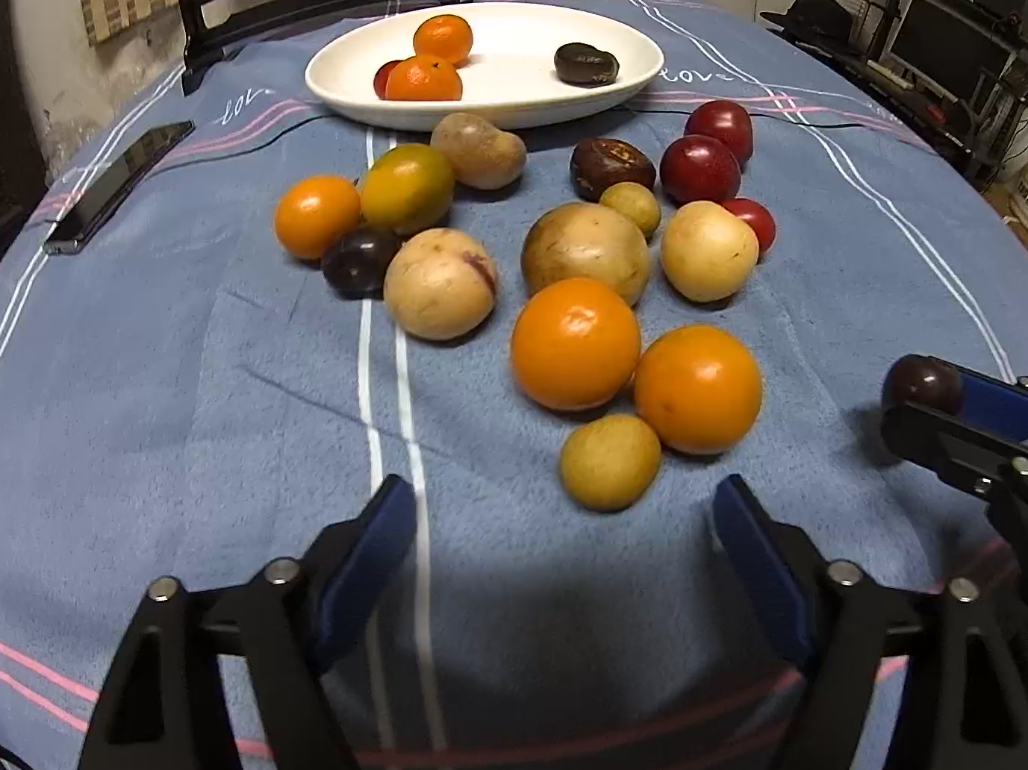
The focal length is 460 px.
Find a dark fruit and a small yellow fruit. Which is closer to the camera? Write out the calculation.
Dark fruit: at (586, 63), depth ≈ 26.1 cm
Small yellow fruit: at (610, 461), depth ≈ 11.3 cm
Compare the depths: 11.3 < 26.1
Closer: small yellow fruit
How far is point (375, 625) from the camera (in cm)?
9.7
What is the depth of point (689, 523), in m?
0.12
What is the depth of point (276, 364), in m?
0.14
